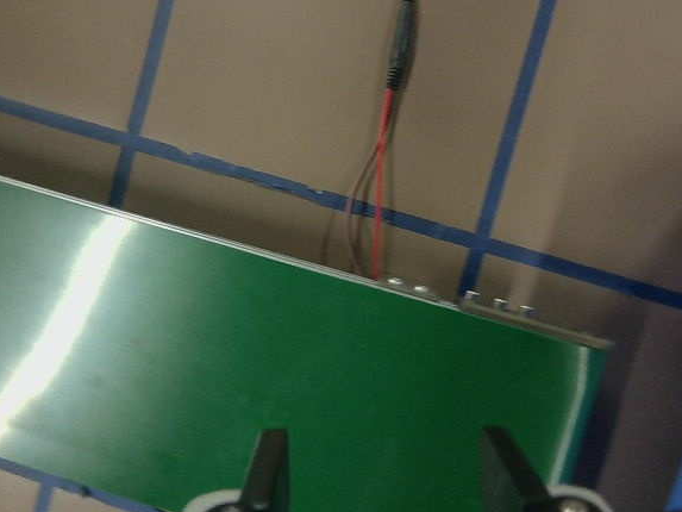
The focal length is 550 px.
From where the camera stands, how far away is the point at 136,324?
30.2 centimetres

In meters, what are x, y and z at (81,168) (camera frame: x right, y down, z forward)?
(-0.174, -0.059, 0.372)

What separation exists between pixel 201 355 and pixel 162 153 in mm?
145

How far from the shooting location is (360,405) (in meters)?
0.294

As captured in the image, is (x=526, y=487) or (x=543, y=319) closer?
(x=526, y=487)

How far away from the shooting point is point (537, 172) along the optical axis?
34.8 centimetres

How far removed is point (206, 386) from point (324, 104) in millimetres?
188

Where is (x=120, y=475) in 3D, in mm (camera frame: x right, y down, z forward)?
(-121, 121, 304)

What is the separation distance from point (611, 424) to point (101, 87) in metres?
0.398

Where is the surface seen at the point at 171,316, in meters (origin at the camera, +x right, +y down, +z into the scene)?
(-0.092, 0.033, 0.300)

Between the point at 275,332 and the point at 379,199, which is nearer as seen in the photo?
the point at 275,332

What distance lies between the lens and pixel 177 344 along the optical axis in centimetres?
30.1

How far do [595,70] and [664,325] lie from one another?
0.165 m

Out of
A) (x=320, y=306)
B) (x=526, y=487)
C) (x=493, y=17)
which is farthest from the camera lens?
(x=493, y=17)

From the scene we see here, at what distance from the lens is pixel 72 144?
1.219 ft

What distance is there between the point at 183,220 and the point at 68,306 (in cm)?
9.4

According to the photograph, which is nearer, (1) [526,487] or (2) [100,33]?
(1) [526,487]

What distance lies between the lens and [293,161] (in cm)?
36.0

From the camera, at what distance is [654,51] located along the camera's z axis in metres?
0.339

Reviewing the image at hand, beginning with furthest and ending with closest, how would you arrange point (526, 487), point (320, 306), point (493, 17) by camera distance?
point (493, 17), point (320, 306), point (526, 487)

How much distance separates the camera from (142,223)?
11.71 inches

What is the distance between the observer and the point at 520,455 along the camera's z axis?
0.444 feet

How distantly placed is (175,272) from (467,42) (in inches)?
8.89
